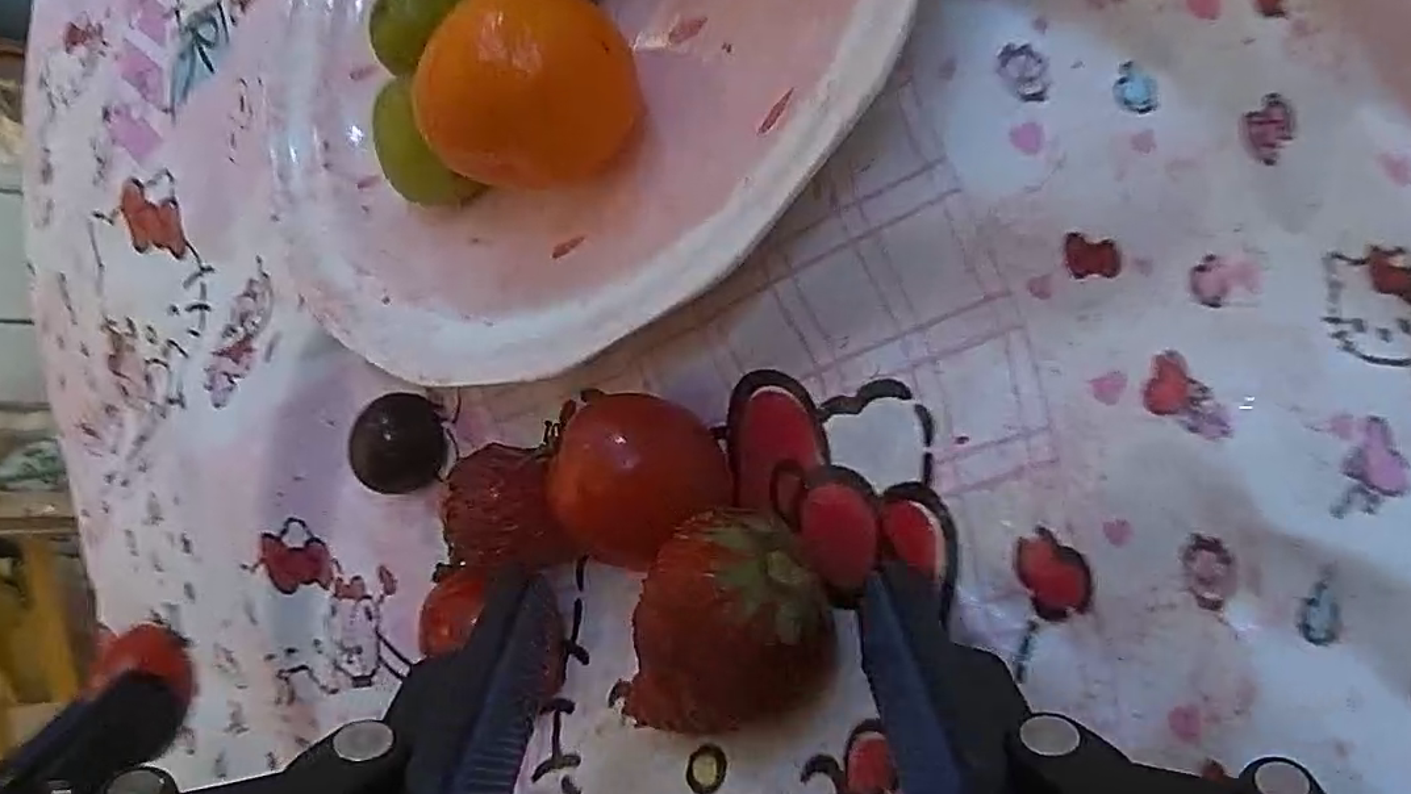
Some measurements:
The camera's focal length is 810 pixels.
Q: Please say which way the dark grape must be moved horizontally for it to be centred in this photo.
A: right
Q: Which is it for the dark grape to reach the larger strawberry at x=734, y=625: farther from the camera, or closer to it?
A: closer
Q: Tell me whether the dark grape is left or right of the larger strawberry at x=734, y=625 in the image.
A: left
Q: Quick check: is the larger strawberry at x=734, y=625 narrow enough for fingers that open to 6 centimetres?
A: yep
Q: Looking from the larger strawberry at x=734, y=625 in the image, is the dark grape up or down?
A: up
